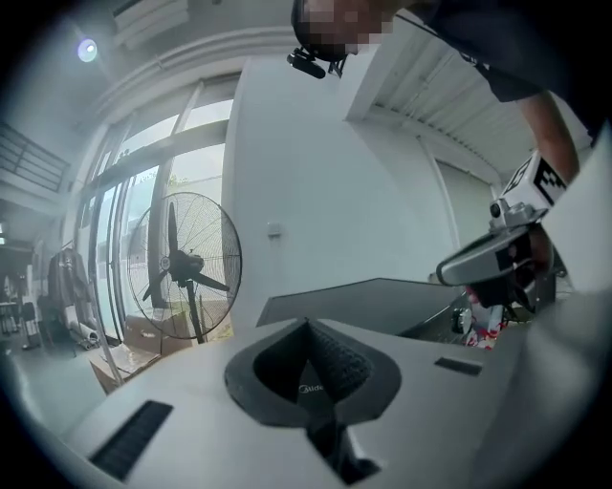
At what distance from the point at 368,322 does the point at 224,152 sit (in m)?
1.452

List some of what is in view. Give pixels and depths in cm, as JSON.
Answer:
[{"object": "black pedestal fan", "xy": [185, 264], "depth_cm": 63.8}]

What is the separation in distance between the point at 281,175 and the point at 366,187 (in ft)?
2.393

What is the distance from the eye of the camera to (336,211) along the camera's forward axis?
1086mm

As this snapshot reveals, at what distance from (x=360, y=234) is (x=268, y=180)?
83.3 cm

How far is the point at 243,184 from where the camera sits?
1009 millimetres

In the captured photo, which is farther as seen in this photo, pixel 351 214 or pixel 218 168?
pixel 218 168

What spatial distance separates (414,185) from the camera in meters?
1.251

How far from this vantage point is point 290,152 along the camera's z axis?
42.90 inches

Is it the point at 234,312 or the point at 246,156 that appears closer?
the point at 234,312

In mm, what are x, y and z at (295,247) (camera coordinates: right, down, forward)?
(-68, 11, 1012)

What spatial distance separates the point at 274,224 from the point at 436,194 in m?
1.840

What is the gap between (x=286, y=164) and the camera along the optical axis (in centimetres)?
107.3

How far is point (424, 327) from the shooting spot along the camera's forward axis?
0.688 ft

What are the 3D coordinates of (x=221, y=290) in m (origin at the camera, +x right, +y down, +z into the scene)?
(-0.415, 0.221, 0.637)

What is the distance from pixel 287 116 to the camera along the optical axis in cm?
112.9

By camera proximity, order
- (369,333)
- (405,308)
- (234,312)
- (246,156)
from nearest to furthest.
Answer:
(369,333), (405,308), (234,312), (246,156)

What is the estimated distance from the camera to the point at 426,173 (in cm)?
131.1
